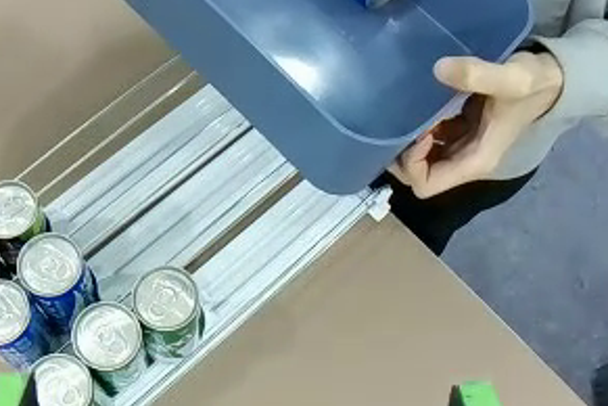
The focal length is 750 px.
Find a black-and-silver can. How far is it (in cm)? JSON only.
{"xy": [109, 335], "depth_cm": 54.6}
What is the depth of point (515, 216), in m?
1.735
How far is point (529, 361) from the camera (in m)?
0.689
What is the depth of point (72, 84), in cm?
79.6
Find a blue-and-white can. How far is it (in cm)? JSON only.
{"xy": [57, 277], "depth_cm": 55.9}
